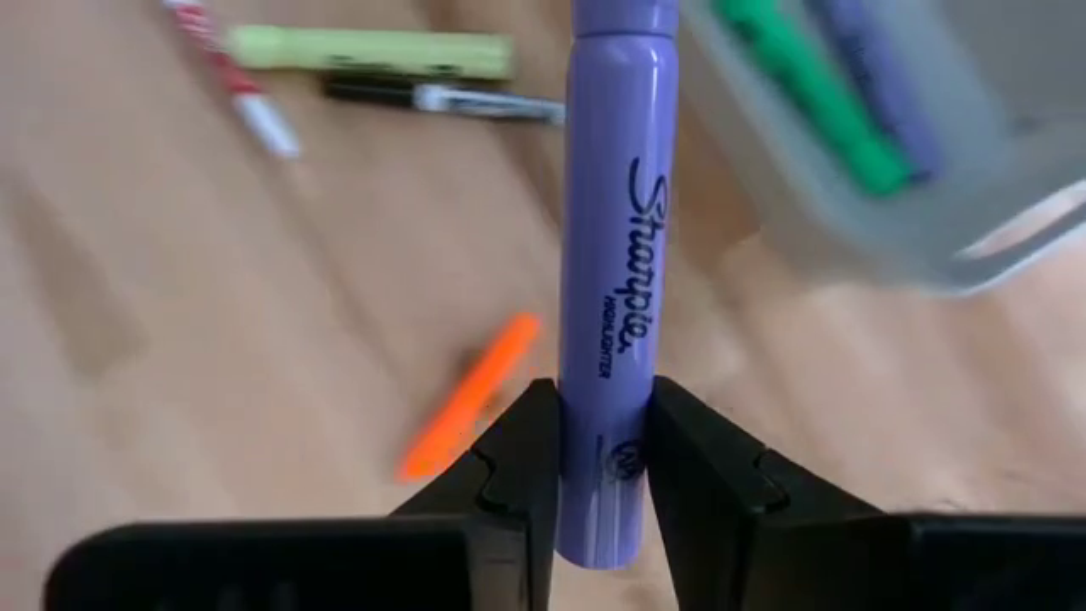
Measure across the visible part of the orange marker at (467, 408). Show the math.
Real span ≈ 9.0 cm
Edges: (413, 479), (537, 318)
Span in pixels = sqrt((537 - 413)^2 + (479 - 318)^2) = 203 px
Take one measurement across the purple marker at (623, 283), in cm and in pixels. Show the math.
Real span ≈ 1.6 cm
Edges: (562, 279), (662, 286)
Span in pixels = sqrt((662 - 562)^2 + (286 - 279)^2) = 100 px
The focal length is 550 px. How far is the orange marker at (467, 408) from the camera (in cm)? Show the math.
Distance from the camera = focal length * real span / span in pixels = 550 * 9.0 / 203 = 24.4 cm
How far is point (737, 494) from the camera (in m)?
0.062
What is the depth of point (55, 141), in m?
0.243
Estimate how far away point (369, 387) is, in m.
0.246
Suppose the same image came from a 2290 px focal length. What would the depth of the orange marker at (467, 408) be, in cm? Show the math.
Distance from the camera = focal length * real span / span in pixels = 2290 * 9.0 / 203 = 101.5 cm
